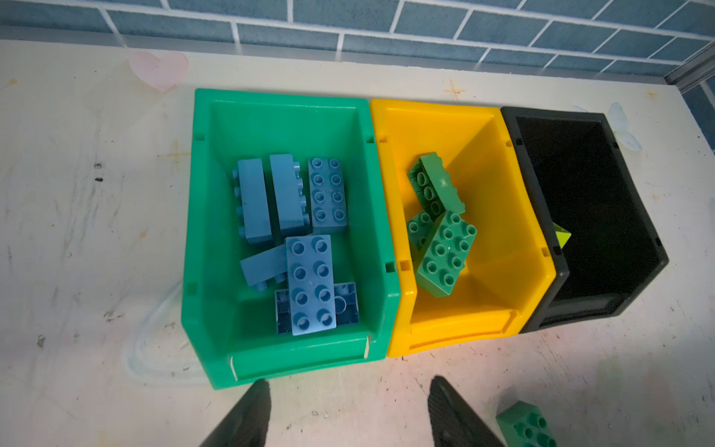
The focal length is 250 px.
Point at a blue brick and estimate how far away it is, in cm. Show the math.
Location: (329, 208)
Edge pixels: (310, 196), (345, 194)
Span in the image = sqrt((345 - 310)^2 + (196 - 194)^2) = 35 px
Actual span: about 3.1 cm
Distance = focal length * actual span / span in the image = 250 * 3.1 / 35 = 22.1 cm
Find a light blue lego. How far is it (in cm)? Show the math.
Location: (249, 191)
Edge pixels: (245, 159), (256, 243)
Span in the image = sqrt((256 - 245)^2 + (243 - 159)^2) = 85 px
Actual span: about 6.6 cm
Distance = focal length * actual span / span in the image = 250 * 6.6 / 85 = 19.4 cm
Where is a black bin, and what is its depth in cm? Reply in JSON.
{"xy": [582, 191], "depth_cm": 26.0}
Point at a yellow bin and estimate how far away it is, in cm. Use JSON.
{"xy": [507, 275], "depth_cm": 21.2}
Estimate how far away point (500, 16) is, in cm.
31.9
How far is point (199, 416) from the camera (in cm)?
18.6
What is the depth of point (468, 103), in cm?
32.5
